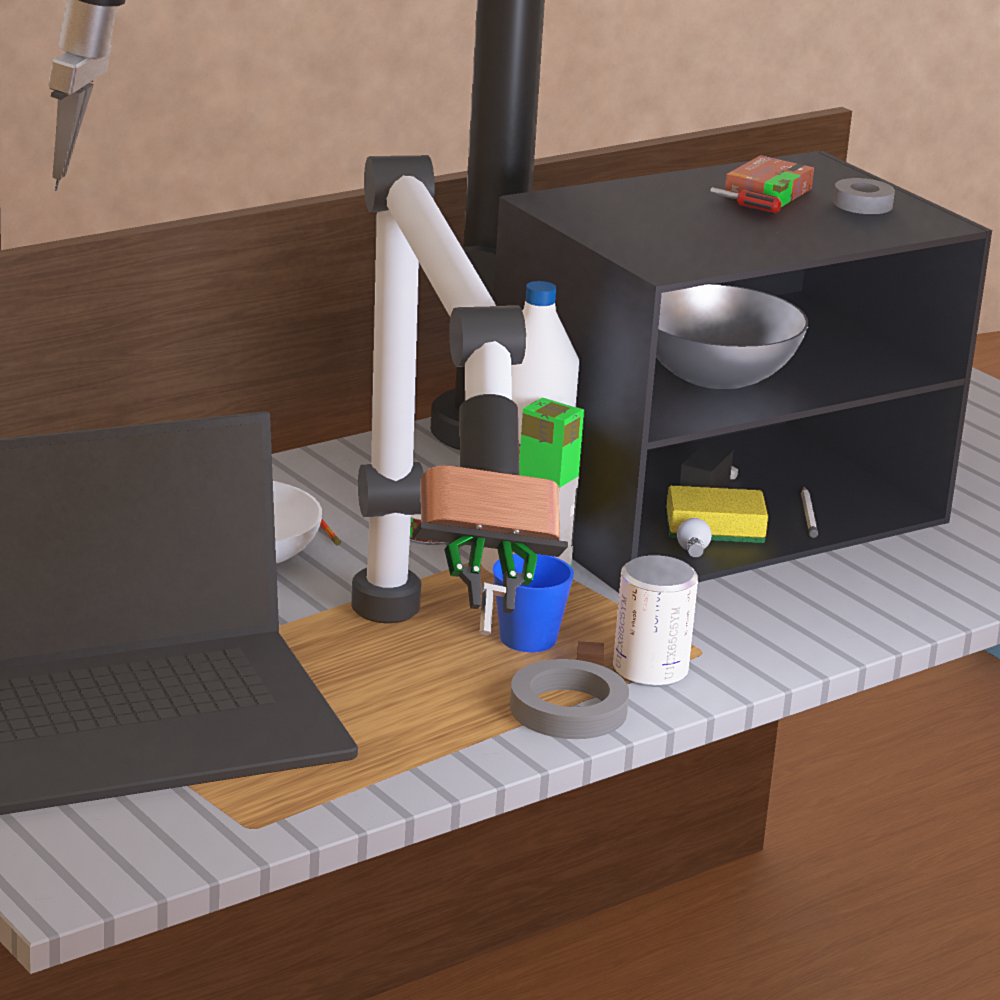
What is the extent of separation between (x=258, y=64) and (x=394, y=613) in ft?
8.206

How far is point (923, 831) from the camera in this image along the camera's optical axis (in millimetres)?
4072

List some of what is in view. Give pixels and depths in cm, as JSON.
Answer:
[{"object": "can", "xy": [655, 620], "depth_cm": 256.0}, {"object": "pencil", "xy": [809, 513], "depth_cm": 294.3}]

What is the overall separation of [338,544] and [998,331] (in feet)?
11.450

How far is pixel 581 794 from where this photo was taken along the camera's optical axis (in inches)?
145.75

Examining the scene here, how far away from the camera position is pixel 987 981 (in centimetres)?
372.2

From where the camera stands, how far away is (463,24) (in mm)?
5127

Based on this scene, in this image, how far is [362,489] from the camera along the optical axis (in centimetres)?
264.7

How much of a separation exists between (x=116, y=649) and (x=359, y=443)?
59.2 centimetres

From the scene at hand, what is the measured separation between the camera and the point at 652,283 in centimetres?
262.3

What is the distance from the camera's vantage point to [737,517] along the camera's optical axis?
2.873 metres

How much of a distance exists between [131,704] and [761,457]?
926mm

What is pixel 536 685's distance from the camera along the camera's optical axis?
255.9cm

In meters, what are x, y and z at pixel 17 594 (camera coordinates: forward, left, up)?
(2.515, 0.455, -0.089)

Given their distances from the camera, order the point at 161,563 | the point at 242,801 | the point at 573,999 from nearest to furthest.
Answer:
the point at 242,801, the point at 161,563, the point at 573,999

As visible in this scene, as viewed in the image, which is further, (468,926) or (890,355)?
(468,926)

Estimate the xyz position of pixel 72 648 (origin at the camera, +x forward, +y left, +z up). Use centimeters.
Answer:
(254.8, 40.8, -14.2)

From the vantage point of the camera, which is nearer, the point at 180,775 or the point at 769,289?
the point at 180,775
